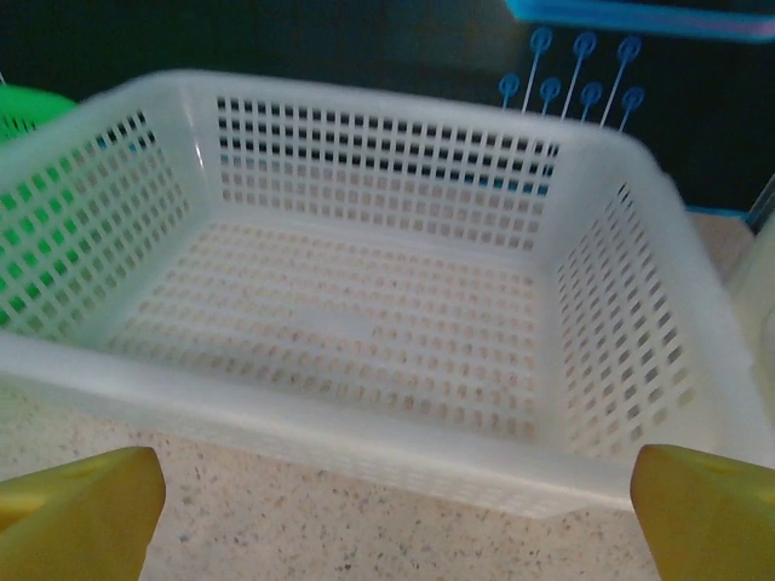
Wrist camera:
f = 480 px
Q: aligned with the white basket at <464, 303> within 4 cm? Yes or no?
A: No
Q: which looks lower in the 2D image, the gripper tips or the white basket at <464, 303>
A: The gripper tips are lower in the 2D image.
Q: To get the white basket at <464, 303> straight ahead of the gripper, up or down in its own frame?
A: Go down.
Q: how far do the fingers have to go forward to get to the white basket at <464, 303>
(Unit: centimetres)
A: Close to 22.0 cm.
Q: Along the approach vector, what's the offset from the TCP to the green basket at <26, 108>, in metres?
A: 0.273 m more.
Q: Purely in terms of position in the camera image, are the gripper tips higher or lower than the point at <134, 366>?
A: In the camera image, the gripper tips appear lower than the point at <134, 366>.
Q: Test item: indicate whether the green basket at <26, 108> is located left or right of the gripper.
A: Pretty sure it's left.
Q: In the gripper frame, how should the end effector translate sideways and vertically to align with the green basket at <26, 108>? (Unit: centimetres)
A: You'd move 25.0 cm to the left and 4.5 cm up.
